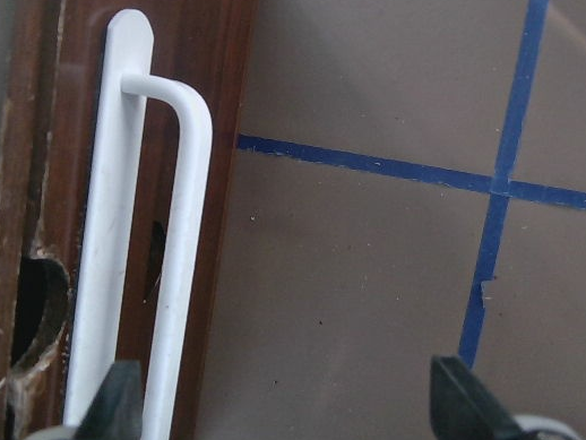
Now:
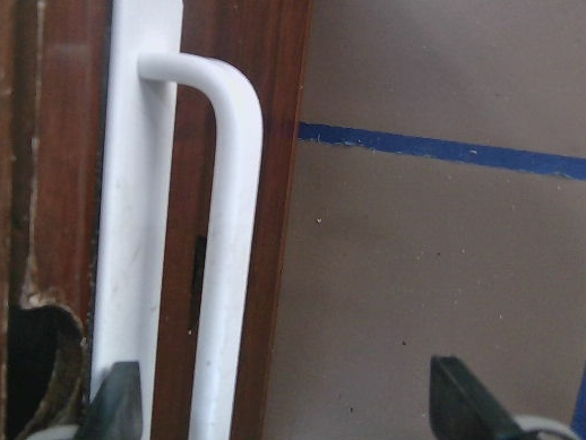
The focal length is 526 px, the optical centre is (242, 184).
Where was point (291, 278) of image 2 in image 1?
[227, 269]
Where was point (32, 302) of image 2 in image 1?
[38, 254]
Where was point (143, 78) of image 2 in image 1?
[124, 92]
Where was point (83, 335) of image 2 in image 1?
[69, 286]
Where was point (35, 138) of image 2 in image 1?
[49, 132]
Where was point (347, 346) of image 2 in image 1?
[274, 327]
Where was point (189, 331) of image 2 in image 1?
[144, 300]
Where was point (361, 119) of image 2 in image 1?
[289, 134]
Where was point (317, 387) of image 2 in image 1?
[247, 364]
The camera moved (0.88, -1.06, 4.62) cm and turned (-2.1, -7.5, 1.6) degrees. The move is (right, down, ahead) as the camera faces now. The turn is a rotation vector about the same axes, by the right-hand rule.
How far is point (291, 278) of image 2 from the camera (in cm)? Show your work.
Same point in image 1: (227, 269)
Lens distortion: small
With the camera's turn undone = (227, 269) rotated by (2.1, 7.5, -1.6) degrees = (298, 249)
Shift in y = 249 - 278 = -29 px
Pixels from centre = 249 - 184 = 65 px
Depth = (focal length * move down - pixels from centre * move ahead) / shift = (526 * (-1.06) - 65 * 4.62) / (-29) = (-557.56 - 300.3) / (-29) = -857.86 / (-29) = 29.6 cm
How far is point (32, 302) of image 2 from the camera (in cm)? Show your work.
Same point in image 1: (38, 254)
Lens distortion: small
With the camera's turn undone = (38, 254) rotated by (2.1, 7.5, -1.6) degrees = (116, 237)
Shift in x = 116 - 32 = 84 px
Pixels from centre = 116 - 242 = -126 px
Depth = (focal length * move right - pixels from centre * move ahead) / shift = (526 * 0.88 - (-126) * 4.62) / 84 = (462.88 - (-582.12)) / 84 = 1045 / 84 = 12.4 cm
